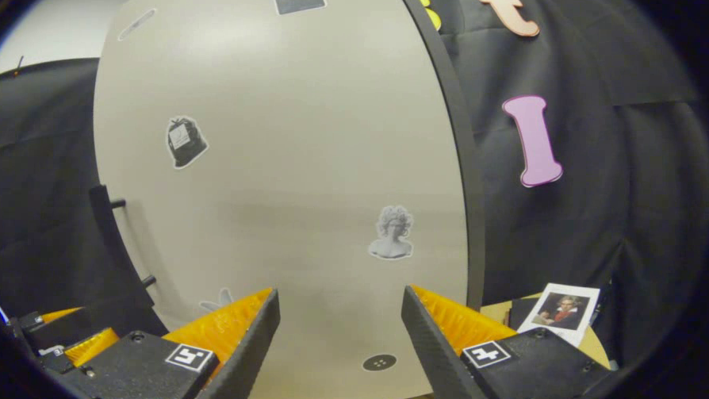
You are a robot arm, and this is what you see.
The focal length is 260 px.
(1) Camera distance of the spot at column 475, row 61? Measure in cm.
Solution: 68.3
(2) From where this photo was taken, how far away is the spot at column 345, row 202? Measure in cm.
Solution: 19.2
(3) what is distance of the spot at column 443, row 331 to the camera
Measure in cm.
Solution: 9.5
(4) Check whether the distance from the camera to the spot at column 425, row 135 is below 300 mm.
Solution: Yes
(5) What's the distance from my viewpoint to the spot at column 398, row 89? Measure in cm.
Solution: 18.0
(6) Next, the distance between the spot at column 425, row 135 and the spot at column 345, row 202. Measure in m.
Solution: 0.085
